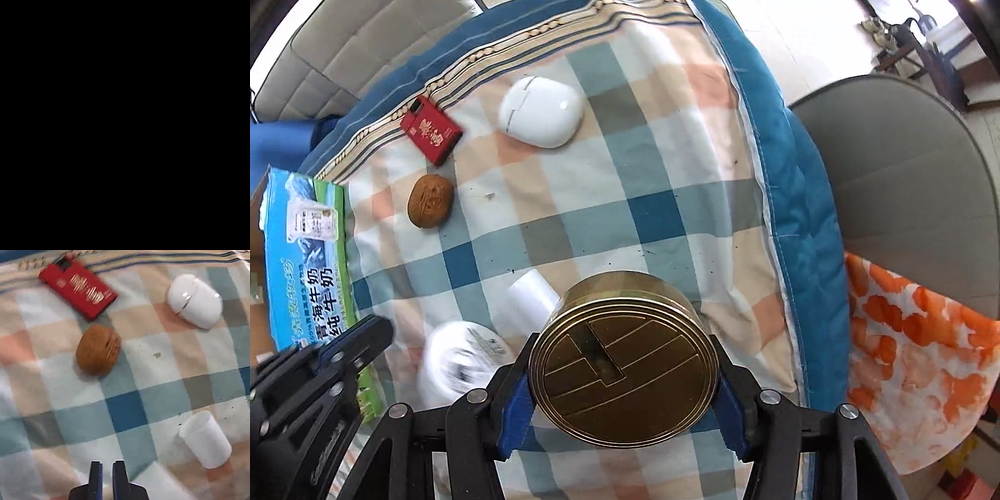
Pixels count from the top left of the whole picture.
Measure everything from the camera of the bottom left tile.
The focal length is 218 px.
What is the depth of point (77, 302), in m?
0.177
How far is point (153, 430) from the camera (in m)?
0.188
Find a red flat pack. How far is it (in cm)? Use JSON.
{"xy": [77, 288], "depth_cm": 17.7}
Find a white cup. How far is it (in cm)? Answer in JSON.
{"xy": [206, 440], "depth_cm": 17.8}
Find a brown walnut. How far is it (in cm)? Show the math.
Location: (98, 352)
Edges: (88, 376), (107, 327)
Span in the image = √((107 - 88)² + (376 - 327)²) = 53 px
True span ≈ 4.3 cm
Distance = focal length · true span / span in the image = 218 · 4.3 / 53 = 17.7 cm
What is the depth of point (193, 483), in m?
0.191
